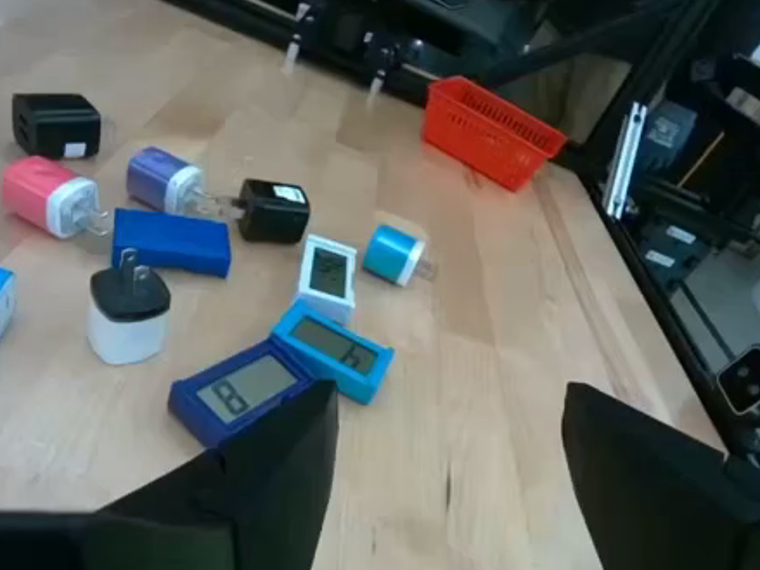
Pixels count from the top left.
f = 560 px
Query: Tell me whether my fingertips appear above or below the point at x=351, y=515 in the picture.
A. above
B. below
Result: A
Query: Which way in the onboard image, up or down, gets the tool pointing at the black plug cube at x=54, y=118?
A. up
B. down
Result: A
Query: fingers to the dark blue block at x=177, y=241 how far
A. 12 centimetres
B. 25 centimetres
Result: B
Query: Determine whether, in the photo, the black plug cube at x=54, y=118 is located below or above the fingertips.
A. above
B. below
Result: A
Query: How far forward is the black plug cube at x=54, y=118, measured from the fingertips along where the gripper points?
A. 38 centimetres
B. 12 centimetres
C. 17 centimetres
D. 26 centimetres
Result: D
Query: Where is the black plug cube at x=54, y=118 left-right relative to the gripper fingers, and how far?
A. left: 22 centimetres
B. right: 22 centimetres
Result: A
